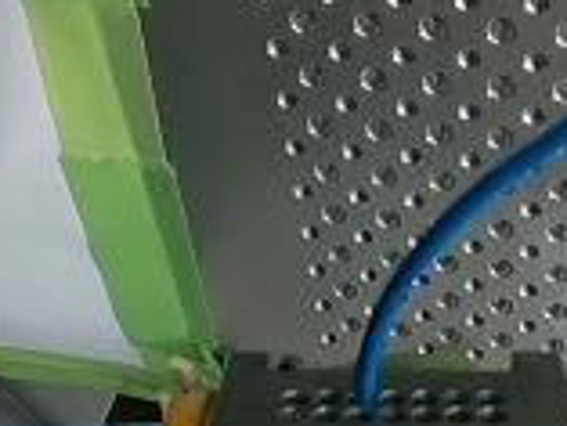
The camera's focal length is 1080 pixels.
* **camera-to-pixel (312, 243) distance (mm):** 403
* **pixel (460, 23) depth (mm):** 321
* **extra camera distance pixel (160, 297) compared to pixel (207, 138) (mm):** 69
